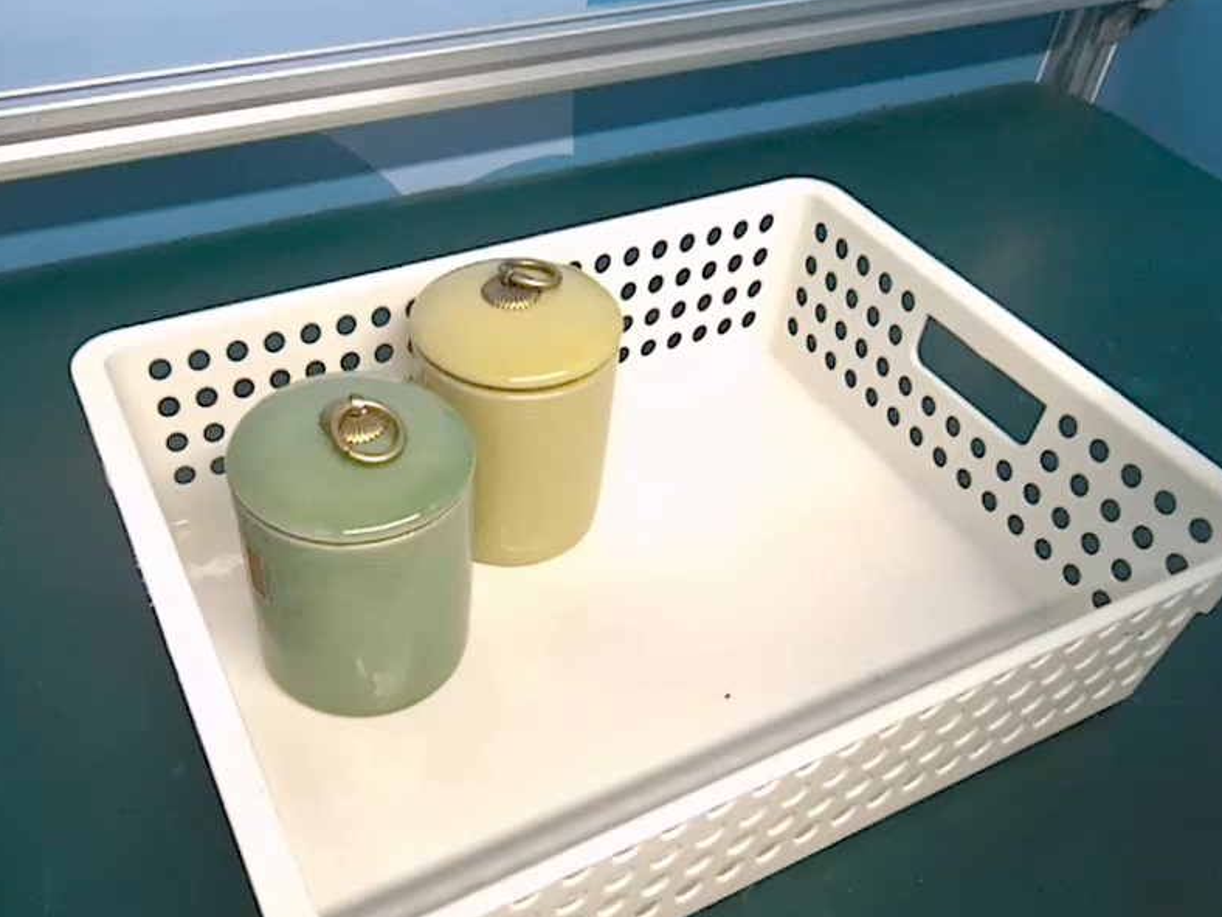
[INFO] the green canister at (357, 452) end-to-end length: 10.5 cm.
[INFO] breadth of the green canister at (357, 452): 6.8 cm.
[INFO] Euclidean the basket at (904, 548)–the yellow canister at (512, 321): 18.3 cm.
